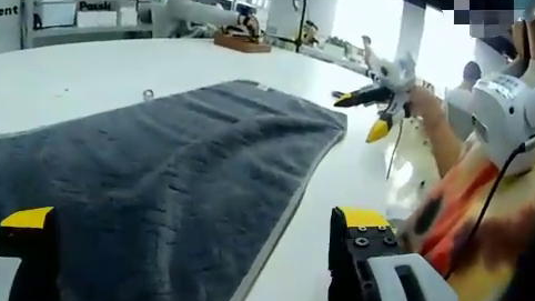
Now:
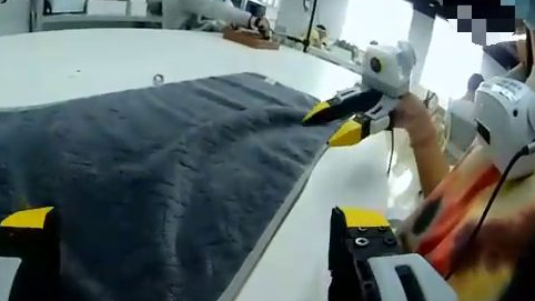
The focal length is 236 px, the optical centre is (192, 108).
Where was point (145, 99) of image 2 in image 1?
[135, 117]
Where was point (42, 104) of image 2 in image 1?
[31, 129]
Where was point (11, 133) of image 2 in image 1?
[1, 162]
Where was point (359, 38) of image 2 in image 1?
[350, 33]
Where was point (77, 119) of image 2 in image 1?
[65, 143]
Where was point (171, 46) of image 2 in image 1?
[161, 56]
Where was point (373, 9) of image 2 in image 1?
[363, 4]
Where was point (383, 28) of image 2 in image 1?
[374, 21]
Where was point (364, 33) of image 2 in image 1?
[355, 28]
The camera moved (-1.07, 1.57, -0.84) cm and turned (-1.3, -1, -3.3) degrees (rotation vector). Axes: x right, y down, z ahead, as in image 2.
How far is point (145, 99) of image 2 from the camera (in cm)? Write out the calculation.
In image 1: (135, 117)
Lens distortion: small
Corrected for the turn = (135, 117) rotated by (1.3, 1, 3.3) degrees = (139, 108)
Shift in y = 108 - 99 = 9 px, too small to triangulate
Depth ≈ 38.1 cm
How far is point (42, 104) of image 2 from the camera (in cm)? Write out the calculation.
In image 1: (31, 129)
Lens distortion: too large to triangulate
Depth ≈ 30.2 cm
